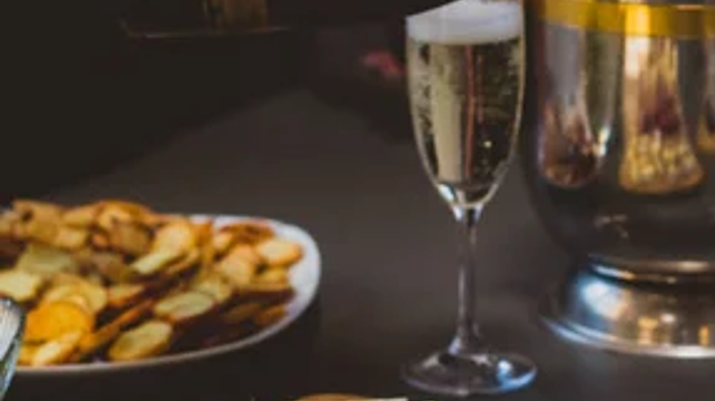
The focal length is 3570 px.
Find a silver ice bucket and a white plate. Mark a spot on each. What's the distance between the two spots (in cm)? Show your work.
Silver ice bucket: pixel (673, 128), depth: about 166.8 cm
White plate: pixel (200, 354), depth: about 160.9 cm
Offset in the image plane: about 24.0 cm
Depth offset = 166.8 - 160.9 = 5.9 cm
Straight-line distance = sqrt(offset in the image plane^2 + depth offset^2) = sqrt(24.0^2 + 5.9^2) = 24.7 cm
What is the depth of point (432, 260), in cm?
187.5
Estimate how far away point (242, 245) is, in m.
1.742
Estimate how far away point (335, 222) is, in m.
1.941
